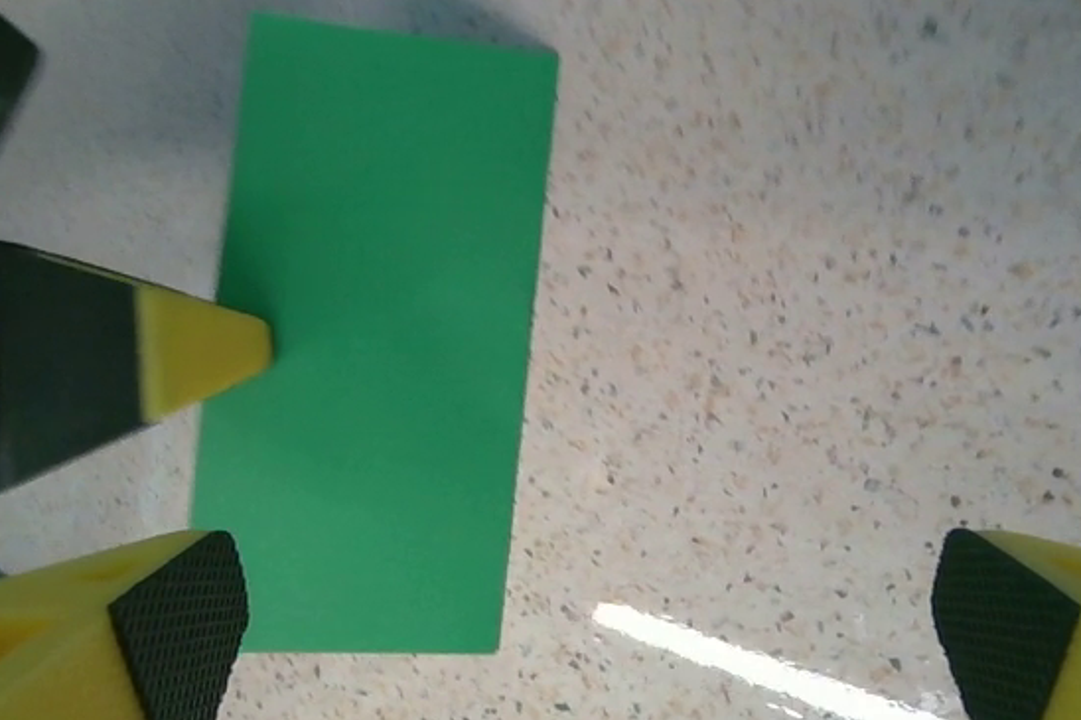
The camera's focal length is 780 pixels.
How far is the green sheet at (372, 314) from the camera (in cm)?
23.5
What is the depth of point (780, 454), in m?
0.192
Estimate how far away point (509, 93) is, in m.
0.238
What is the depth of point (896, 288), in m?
0.177
